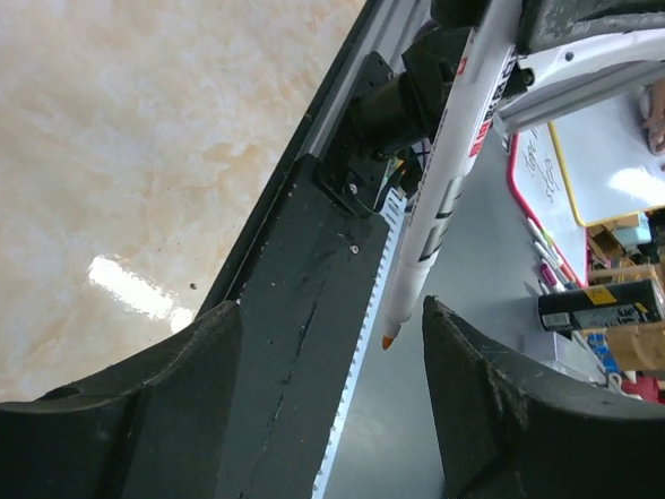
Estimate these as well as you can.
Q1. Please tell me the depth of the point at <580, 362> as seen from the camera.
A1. Close to 0.618 meters.

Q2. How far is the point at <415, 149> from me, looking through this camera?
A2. The point at <415, 149> sits about 0.506 meters away.

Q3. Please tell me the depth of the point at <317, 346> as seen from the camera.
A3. About 0.337 meters from the camera.

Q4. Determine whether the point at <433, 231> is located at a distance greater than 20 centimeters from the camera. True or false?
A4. False

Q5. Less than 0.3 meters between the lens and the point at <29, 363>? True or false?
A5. True

